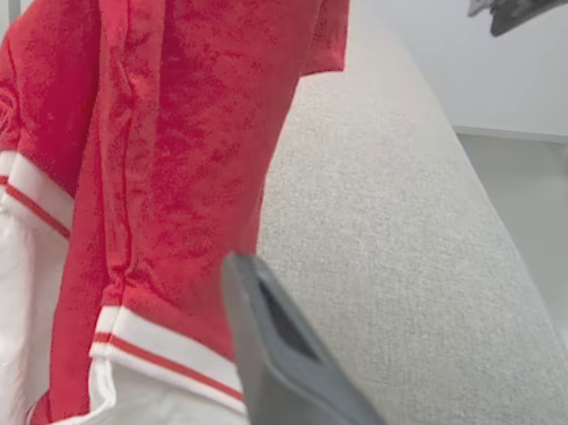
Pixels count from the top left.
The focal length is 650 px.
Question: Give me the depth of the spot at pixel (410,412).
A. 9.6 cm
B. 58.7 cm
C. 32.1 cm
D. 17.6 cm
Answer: C

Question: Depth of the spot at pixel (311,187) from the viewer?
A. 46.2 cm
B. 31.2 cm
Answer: A

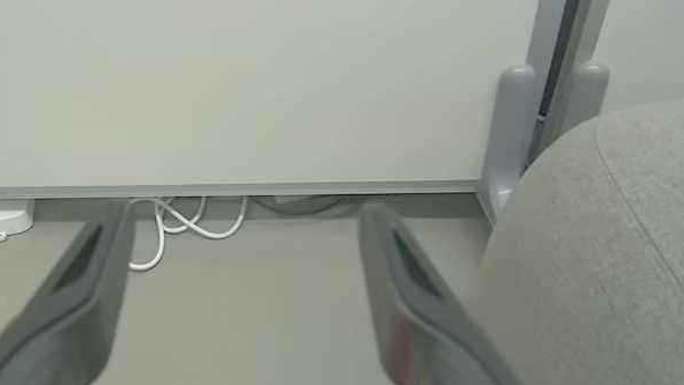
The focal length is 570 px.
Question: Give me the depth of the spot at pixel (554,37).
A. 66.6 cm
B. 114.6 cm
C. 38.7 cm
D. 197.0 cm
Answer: A

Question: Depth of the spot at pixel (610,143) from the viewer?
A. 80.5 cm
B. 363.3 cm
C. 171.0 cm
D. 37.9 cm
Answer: D

